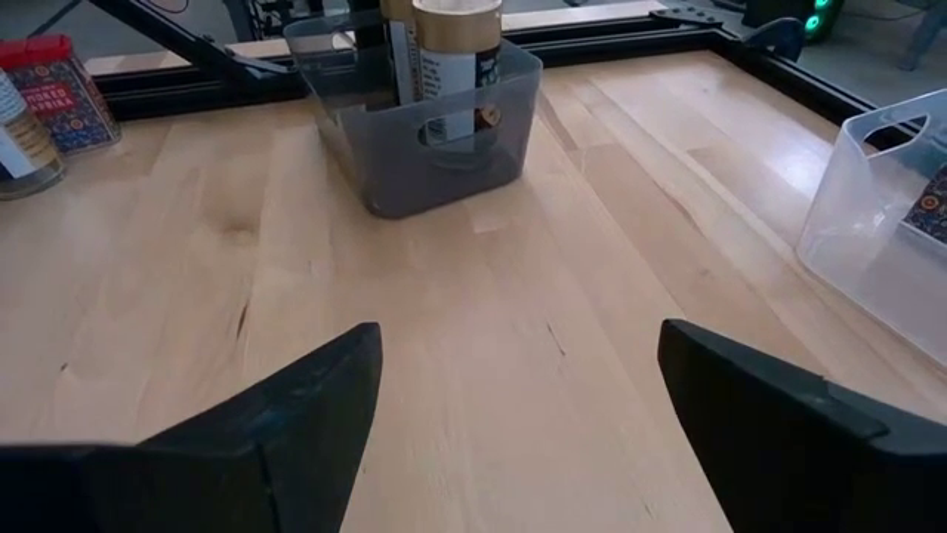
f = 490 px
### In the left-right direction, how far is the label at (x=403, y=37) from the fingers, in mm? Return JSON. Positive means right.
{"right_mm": -63}

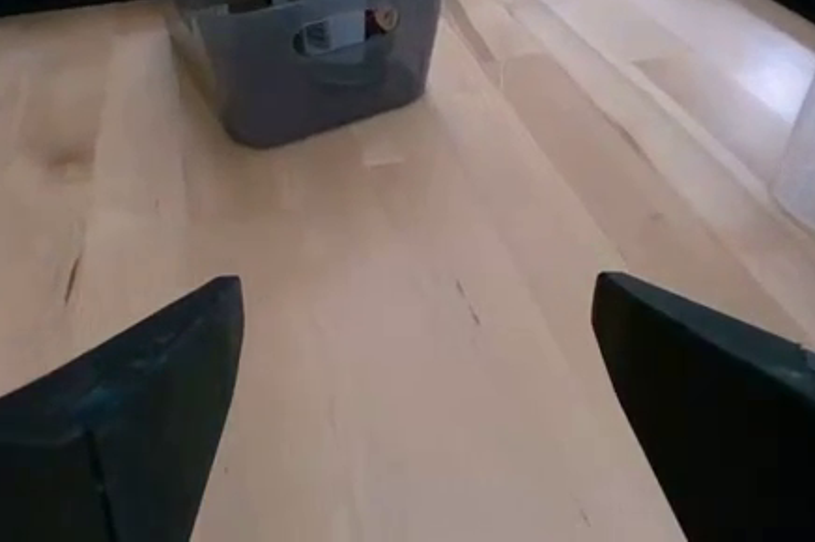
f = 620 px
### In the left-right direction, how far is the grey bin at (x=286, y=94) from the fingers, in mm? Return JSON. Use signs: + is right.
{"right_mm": -49}

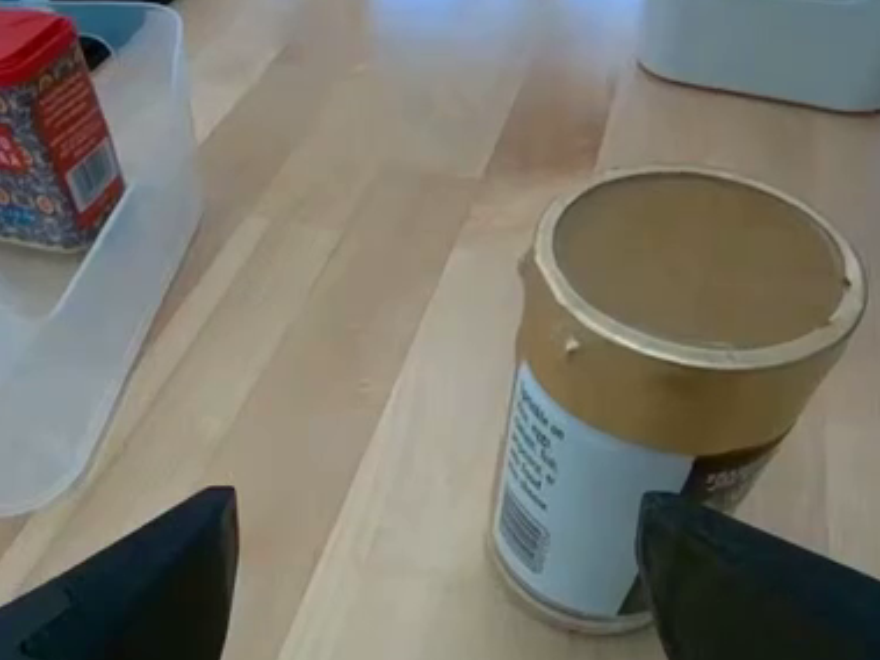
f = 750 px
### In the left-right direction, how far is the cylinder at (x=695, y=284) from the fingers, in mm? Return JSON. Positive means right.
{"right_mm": 53}

